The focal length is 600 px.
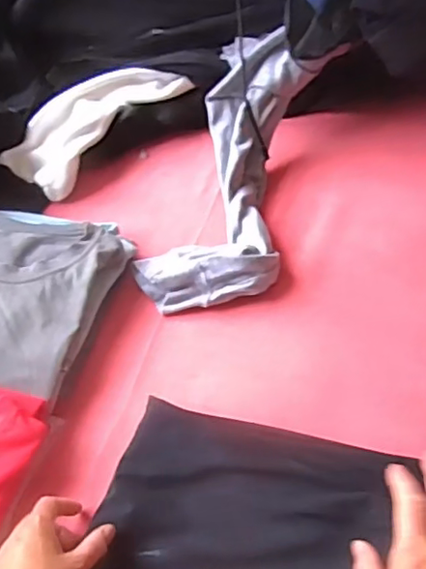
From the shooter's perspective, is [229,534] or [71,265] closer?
[229,534]

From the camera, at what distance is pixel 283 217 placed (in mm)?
783

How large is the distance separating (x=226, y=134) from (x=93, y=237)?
22.4cm

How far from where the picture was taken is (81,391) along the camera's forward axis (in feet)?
2.110

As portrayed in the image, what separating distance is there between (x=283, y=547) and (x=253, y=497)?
5.3 cm

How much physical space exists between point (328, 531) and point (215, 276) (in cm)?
30.6

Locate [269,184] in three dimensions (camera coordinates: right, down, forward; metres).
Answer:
(0.076, -0.127, 0.821)

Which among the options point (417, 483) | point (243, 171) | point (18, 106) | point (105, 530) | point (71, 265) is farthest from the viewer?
point (18, 106)

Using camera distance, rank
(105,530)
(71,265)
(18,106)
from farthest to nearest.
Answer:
(18,106) → (71,265) → (105,530)

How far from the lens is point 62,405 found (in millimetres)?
633

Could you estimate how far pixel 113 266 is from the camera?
2.292 feet

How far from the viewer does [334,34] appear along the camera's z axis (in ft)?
2.527

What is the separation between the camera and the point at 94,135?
848mm

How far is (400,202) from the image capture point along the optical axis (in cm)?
77.5

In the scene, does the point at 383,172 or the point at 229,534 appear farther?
the point at 383,172

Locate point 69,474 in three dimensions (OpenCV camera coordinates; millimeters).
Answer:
(-143, 189, 570)

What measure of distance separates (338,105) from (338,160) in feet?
0.378

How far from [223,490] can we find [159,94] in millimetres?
578

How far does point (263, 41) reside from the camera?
0.804 meters

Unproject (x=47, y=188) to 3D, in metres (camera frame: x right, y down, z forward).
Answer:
(-0.219, -0.121, 0.821)

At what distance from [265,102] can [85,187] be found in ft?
0.868

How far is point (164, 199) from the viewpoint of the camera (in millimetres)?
824

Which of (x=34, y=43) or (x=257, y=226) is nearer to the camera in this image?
(x=257, y=226)
